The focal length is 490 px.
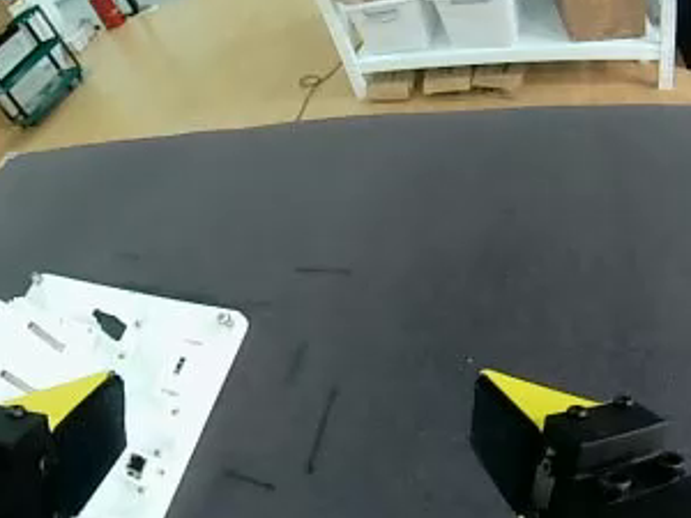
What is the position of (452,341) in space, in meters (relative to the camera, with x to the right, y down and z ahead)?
(0.067, 0.052, 0.298)

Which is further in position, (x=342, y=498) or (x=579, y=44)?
(x=579, y=44)

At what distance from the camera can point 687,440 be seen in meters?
0.205

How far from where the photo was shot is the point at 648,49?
3.714ft

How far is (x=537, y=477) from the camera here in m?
0.081

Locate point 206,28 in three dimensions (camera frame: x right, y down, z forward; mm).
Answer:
(-814, -1346, 2555)

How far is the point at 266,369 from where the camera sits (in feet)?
1.086

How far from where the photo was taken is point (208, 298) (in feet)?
1.273

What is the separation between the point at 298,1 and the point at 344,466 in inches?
101.22

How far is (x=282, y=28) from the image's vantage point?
2204 millimetres

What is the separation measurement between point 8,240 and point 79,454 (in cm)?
65.8

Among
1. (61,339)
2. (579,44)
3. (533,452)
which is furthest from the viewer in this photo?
(579,44)

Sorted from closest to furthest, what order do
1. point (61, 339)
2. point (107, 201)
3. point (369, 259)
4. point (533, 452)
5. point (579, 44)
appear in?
point (533, 452) → point (369, 259) → point (61, 339) → point (107, 201) → point (579, 44)

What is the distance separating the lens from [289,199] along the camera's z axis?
1.403 feet

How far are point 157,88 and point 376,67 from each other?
4.393 feet

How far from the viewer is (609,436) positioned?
7.0cm

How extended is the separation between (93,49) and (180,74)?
1713 mm

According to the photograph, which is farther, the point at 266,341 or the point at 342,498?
the point at 266,341

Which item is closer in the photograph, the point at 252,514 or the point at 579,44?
the point at 252,514

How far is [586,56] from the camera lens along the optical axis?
4.104ft

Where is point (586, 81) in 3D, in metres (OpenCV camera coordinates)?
(0.762, -0.534, 1.321)

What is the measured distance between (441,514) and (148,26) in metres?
3.639

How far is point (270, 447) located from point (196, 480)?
5.8cm
